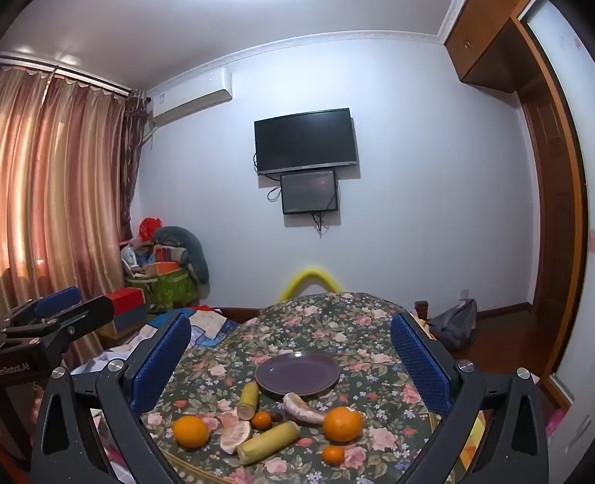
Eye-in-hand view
What distance is there between the bag near (455, 323) and the dark purple plate near (297, 373)? Tell me briefly.
Around 1.31 m, point to point.
Of pixel (407, 237) and the dark purple plate near (297, 373), which one is farther from the camera? Tell me briefly.
Pixel (407, 237), it's more distant.
Okay, the bag near (455, 323) versus pixel (213, 222): which one's closer to the camera? Tell me briefly.
The nearer one is the bag near (455, 323).
